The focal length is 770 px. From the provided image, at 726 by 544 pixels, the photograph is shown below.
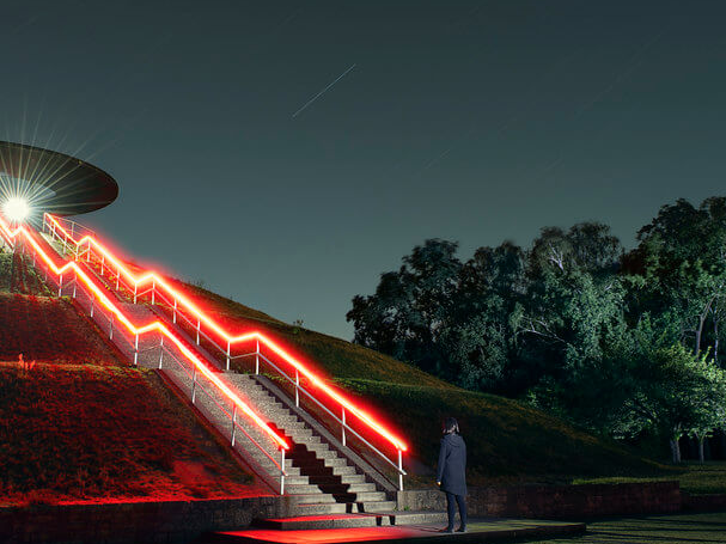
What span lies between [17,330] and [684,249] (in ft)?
108

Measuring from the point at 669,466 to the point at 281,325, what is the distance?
16.5 m

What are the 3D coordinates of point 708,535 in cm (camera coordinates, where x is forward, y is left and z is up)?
(1387, -587, -448)

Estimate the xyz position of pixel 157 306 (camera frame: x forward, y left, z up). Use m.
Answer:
(25.18, 6.84, -1.16)

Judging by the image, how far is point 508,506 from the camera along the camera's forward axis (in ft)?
50.2

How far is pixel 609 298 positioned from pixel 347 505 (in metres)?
27.2

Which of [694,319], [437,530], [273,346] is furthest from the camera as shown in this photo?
[694,319]

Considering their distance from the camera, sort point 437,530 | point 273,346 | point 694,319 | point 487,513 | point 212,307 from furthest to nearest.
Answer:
point 694,319
point 212,307
point 273,346
point 487,513
point 437,530

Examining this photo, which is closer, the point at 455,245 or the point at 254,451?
the point at 254,451

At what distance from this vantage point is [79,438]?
1396 cm

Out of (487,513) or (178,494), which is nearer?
(178,494)

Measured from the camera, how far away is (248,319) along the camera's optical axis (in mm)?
32831

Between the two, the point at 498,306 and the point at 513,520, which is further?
the point at 498,306

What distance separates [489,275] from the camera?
49647 mm

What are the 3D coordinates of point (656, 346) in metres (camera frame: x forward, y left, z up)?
(33.35, -12.18, -3.07)

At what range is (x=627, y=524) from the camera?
15.4 m

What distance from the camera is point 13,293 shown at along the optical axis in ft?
77.0

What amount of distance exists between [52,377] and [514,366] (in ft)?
110

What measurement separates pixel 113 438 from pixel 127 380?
9.55ft

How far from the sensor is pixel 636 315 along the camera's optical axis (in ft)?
150

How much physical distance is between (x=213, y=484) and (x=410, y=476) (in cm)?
507

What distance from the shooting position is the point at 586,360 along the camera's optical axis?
36416 mm

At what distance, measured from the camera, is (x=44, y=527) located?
10458mm
